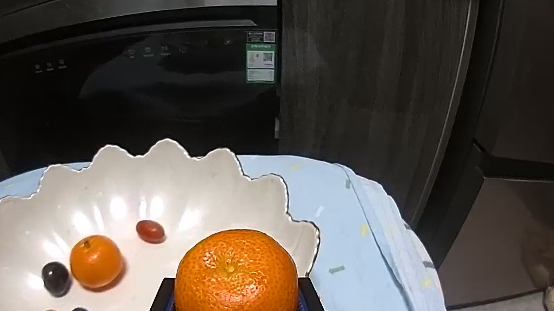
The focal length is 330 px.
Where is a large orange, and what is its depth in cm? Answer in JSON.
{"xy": [236, 291], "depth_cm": 9.4}
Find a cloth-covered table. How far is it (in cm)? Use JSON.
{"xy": [371, 272], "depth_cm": 26.5}
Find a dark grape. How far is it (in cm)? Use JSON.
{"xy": [55, 277], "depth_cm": 24.5}
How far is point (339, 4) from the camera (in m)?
0.407
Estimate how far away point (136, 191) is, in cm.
32.0
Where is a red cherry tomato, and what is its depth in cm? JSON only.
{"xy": [150, 230], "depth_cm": 29.3}
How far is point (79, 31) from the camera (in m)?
0.446
